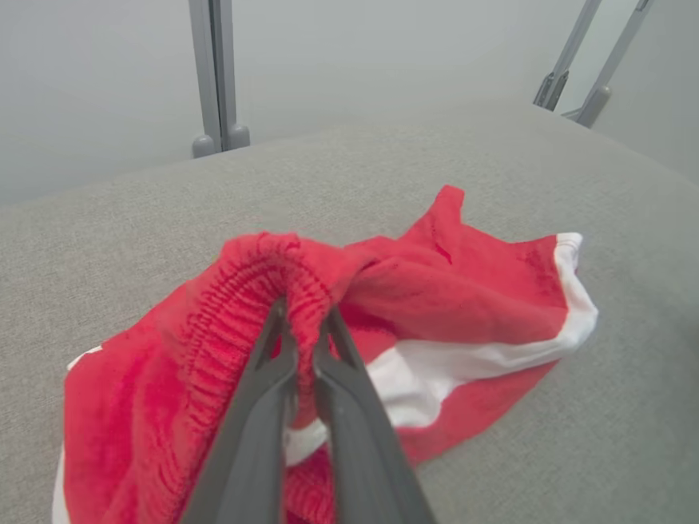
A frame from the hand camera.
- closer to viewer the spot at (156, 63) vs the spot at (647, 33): the spot at (156, 63)
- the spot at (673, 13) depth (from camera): 91 centimetres
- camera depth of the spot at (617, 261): 35 centimetres
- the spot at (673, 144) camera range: 96 centimetres
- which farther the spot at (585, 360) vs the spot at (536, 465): the spot at (585, 360)
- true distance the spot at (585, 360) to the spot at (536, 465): 9 centimetres
